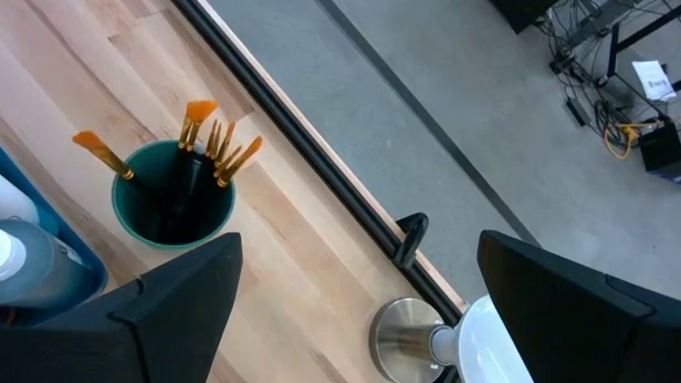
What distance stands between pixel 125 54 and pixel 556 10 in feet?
9.52

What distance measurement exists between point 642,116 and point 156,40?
3280 millimetres

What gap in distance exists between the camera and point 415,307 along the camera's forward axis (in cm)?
44.2

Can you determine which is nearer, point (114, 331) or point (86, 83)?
point (114, 331)

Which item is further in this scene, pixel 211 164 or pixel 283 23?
pixel 283 23

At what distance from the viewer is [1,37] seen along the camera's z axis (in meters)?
0.37

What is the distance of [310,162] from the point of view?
18.46 inches

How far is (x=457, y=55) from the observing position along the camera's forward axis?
6.736 feet

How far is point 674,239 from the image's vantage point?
233.6 cm

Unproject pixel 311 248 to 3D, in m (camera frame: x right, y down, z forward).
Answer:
(-0.035, 0.067, 0.430)

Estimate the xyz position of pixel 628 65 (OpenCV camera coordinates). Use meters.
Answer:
(2.094, -0.913, 2.613)

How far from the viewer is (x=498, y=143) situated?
6.415ft

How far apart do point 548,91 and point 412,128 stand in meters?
1.19

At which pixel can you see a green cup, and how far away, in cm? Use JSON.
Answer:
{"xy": [173, 203], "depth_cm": 32.1}

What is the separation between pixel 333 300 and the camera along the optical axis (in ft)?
1.38

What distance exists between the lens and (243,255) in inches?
15.65

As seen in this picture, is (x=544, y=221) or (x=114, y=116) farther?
(x=544, y=221)

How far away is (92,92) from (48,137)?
6.7 cm
